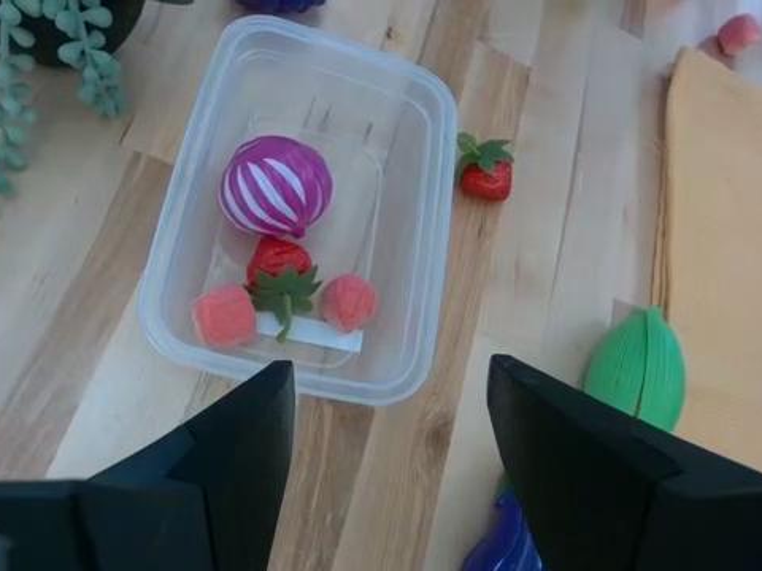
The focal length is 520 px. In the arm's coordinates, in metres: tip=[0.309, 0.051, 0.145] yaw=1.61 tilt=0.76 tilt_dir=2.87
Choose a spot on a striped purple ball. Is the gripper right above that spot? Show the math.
Striped purple ball: pixel (278, 181)
Going straight down, the gripper lands at: (276, 437)
Gap right in the picture ≈ -0.013 m
Gap up in the picture ≈ 0.104 m
Picture right, in the arm's axes = (cos(yaw), sin(yaw)) = (cos(1.61), sin(1.61)) = (-0.039, 0.999)
Picture up, in the arm's axes = (-sin(yaw), cos(yaw)) = (-0.999, -0.039)
Move = gap right * picture right + gap up * picture up = -0.013 * (-0.039, 0.999) + 0.104 * (-0.999, -0.039) = (-0.103, -0.017) m
Target = tip + move = (0.309, 0.051) + (-0.103, -0.017) = (0.206, 0.034) m
Length of the move = sqrt((-0.103)^2 + (-0.017)^2) = 0.104 m
Lined up (within 0.02 m)? 0.104 >= 0.02, so no
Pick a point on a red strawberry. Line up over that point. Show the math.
Red strawberry: pixel (278, 254)
Going straight down, the gripper lands at: (276, 437)
Gap right in the picture ≈ -0.008 m
Gap up in the picture ≈ 0.079 m
Picture right, in the arm's axes = (cos(yaw), sin(yaw)) = (cos(1.61), sin(1.61)) = (-0.039, 0.999)
Picture up, in the arm's axes = (-sin(yaw), cos(yaw)) = (-0.999, -0.039)
Move = gap right * picture right + gap up * picture up = -0.008 * (-0.039, 0.999) + 0.079 * (-0.999, -0.039) = (-0.079, -0.011) m
Target = tip + move = (0.309, 0.051) + (-0.079, -0.011) = (0.230, 0.040) m
Length of the move = sqrt((-0.079)^2 + (-0.011)^2) = 0.080 m
Lined up before the move (within 0.02 m)? 0.080 >= 0.02, so no
